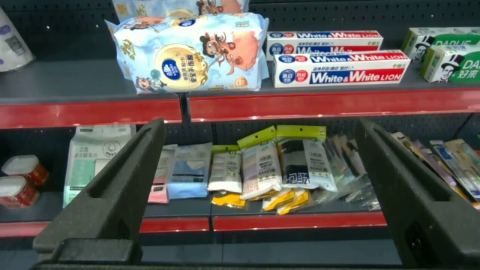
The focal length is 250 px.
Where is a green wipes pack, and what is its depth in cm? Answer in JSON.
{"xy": [452, 61], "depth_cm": 39.0}
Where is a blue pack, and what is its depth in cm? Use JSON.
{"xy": [199, 52], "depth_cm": 35.6}
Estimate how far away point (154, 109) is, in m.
0.42
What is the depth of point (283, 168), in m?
0.71
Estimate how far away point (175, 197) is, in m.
0.75
